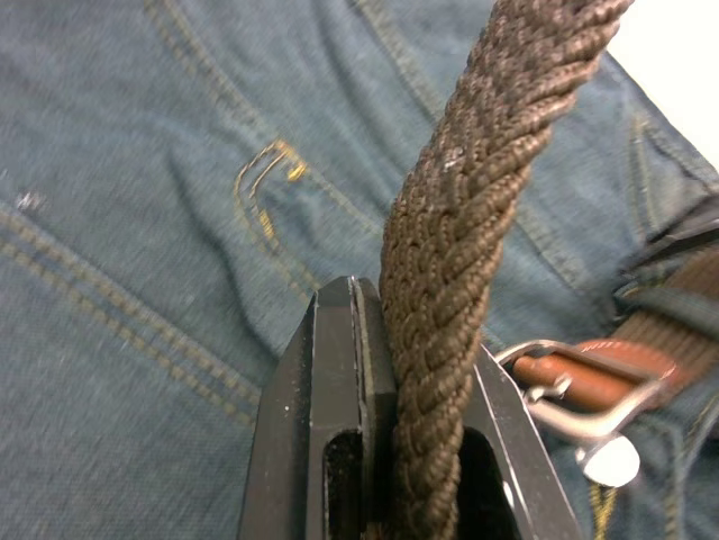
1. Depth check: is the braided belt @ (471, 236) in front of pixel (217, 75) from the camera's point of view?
Yes.
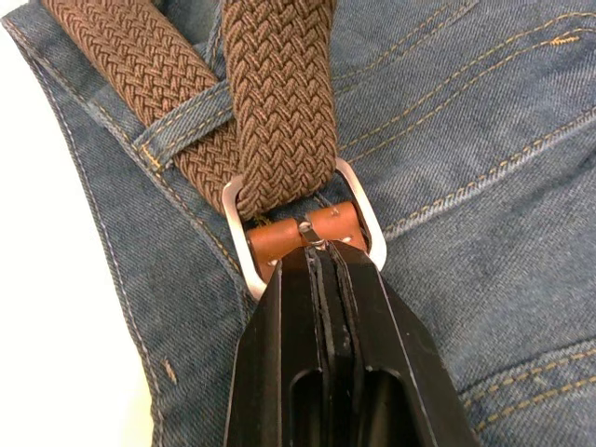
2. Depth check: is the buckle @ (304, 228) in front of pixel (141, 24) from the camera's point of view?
Yes.
